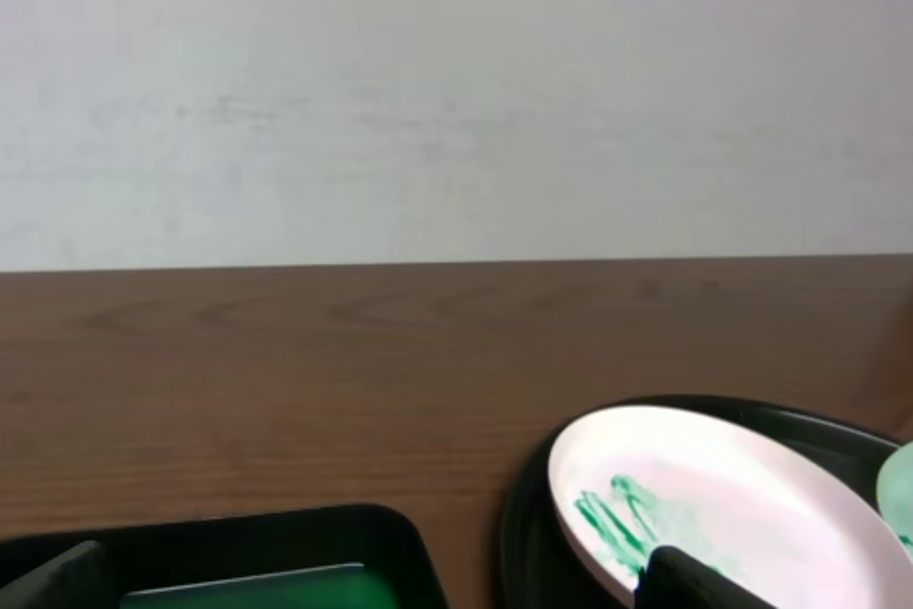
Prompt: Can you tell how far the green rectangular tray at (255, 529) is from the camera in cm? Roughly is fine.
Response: 29

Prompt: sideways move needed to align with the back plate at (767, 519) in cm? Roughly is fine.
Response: right 22

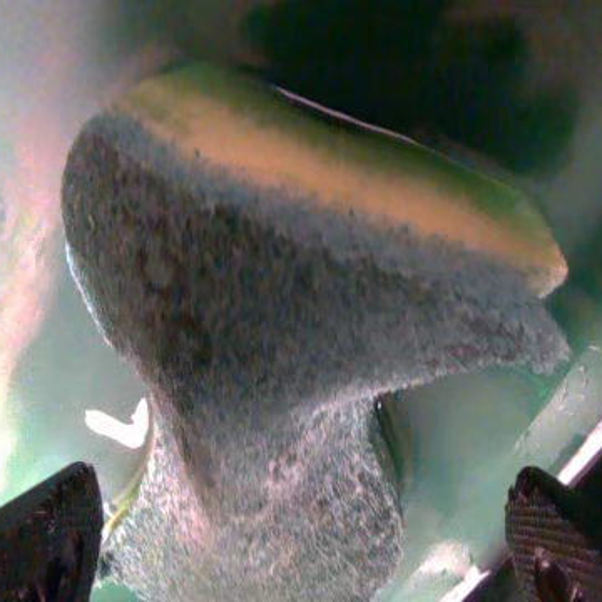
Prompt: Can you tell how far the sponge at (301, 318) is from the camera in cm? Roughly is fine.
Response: 7

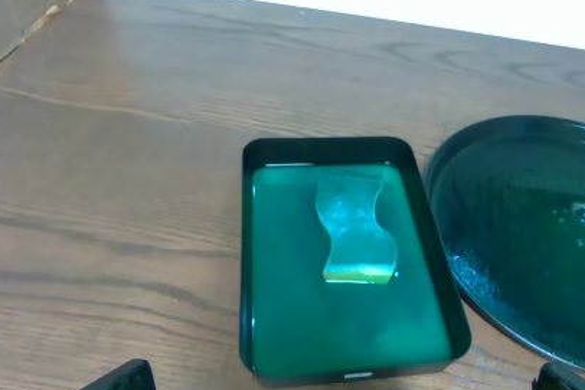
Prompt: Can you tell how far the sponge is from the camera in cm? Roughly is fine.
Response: 46

